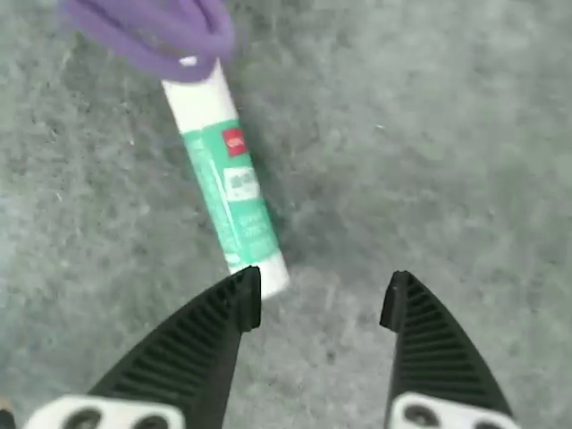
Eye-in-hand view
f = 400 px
Looking through the camera, the glue stick at (223, 187) is about thirteen centimetres away.
The distance from the camera to the grey desk at (448, 134) comes out to fourteen centimetres.
Seen from the camera, point (248, 310) lies further off than point (214, 367) by about three centimetres.
The range from the camera to point (199, 195) is fifteen centimetres.
In the depth comparison of point (506, 369) and point (16, 37), the closer one is point (16, 37).
The distance from the camera to point (332, 113) is fourteen centimetres.
The distance between the lens and point (507, 361) is sixteen centimetres.
